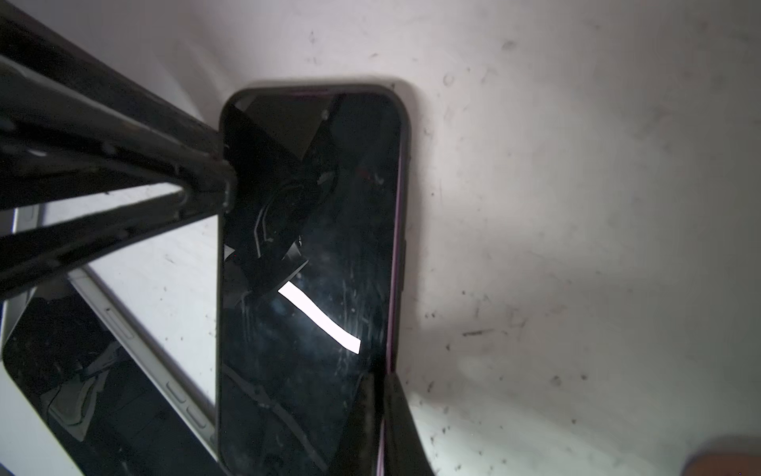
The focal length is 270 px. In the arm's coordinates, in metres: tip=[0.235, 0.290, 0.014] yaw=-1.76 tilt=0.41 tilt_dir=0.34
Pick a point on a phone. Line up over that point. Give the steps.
Phone: at (315, 144)
Going straight down, the gripper lands at: (379, 376)
Offset right in the image ≈ -0.019 m
Offset up in the image ≈ 0.079 m
Image right, in the arm's axes = (cos(yaw), sin(yaw)) = (cos(-1.76), sin(-1.76)) = (-0.188, -0.982)
Image up, in the arm's axes = (-sin(yaw), cos(yaw)) = (0.982, -0.188)
Move = offset right × image right + offset up × image up = -0.019 × (-0.188, -0.982) + 0.079 × (0.982, -0.188) = (0.081, 0.004) m
Target = tip + move = (0.235, 0.290) + (0.081, 0.004) = (0.316, 0.294) m
Length of the move = √(0.081² + 0.004²) = 0.081 m
Lined up before moving (within 0.02 m)? 0.081 ≥ 0.02, so no
